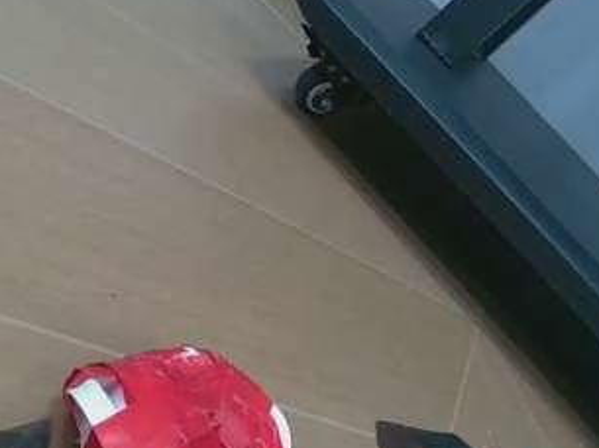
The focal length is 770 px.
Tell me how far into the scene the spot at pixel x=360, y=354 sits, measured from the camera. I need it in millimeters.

411 mm

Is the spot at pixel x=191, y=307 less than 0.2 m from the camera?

No

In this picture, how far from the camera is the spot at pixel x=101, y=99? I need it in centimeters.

39.2 cm

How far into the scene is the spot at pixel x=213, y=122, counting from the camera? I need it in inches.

18.7 in

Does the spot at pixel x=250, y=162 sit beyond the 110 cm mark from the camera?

No

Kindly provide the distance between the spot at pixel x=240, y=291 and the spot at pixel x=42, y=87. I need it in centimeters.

13.6 cm

